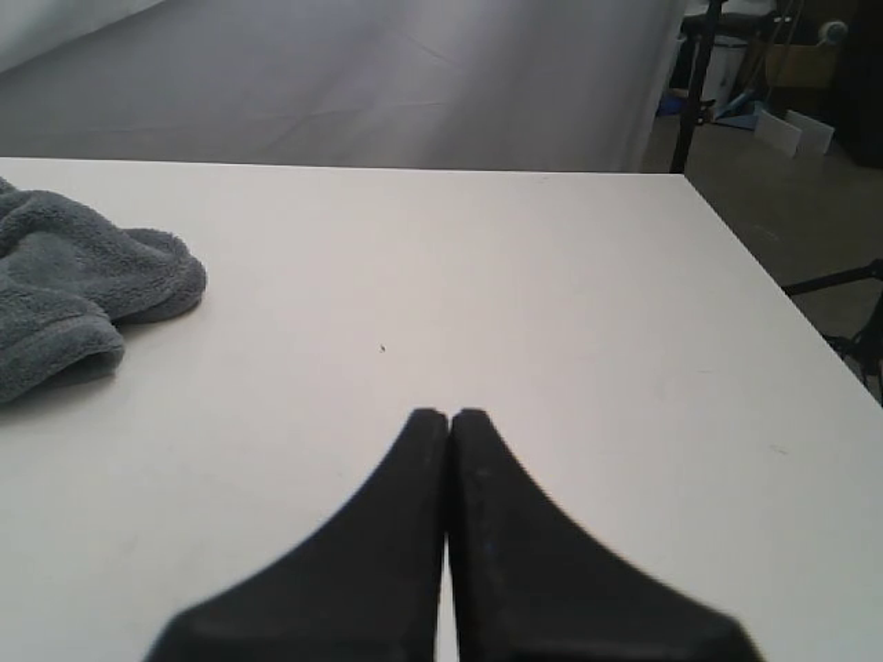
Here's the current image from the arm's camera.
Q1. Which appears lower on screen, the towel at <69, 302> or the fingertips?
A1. The fingertips

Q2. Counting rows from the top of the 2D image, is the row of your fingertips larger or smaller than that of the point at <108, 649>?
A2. Smaller

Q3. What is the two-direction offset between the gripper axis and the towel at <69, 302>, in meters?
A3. Left by 0.20 m and down by 0.05 m

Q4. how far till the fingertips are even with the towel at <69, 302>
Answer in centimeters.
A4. 24 cm

